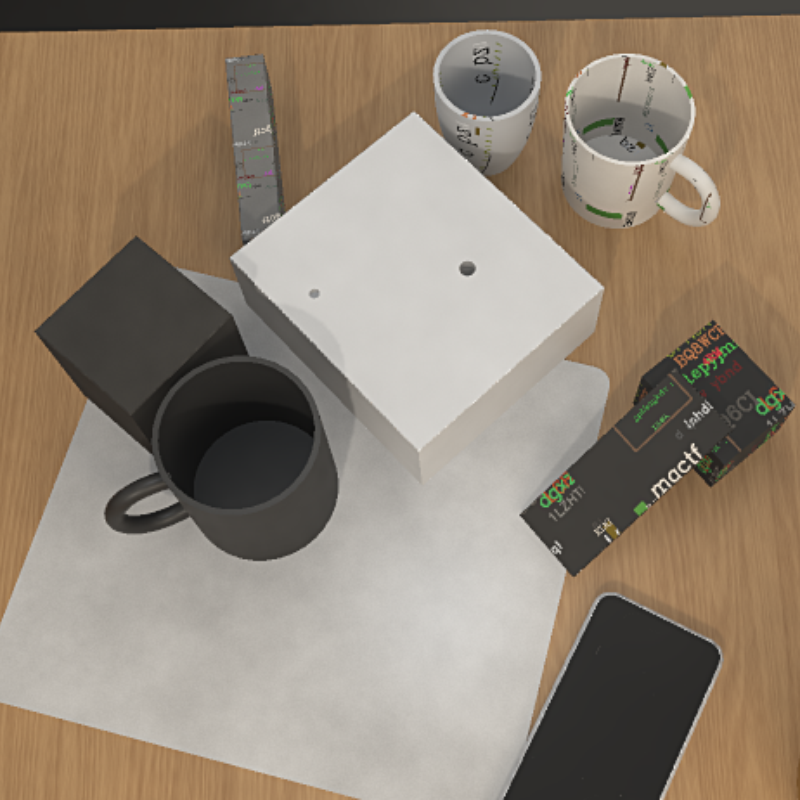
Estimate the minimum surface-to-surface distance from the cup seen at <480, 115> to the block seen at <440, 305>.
0.4 in
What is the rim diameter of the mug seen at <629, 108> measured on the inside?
2.7 in
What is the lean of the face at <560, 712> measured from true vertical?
90 degrees
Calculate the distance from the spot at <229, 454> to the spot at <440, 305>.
5.7 in
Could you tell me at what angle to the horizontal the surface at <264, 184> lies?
0 degrees
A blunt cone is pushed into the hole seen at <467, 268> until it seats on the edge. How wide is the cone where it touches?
0.4 in
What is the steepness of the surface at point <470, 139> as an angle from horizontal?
87 degrees
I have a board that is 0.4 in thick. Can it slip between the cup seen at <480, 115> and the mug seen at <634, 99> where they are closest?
yes
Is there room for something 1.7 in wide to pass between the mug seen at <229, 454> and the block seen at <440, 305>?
no
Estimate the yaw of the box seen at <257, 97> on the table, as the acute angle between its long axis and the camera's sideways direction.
83 degrees
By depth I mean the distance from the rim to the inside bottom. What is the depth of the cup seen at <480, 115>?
2.9 in
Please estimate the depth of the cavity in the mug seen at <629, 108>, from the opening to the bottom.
3.0 in
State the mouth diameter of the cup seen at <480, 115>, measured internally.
2.1 in
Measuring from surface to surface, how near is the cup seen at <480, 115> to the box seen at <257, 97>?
3.8 in
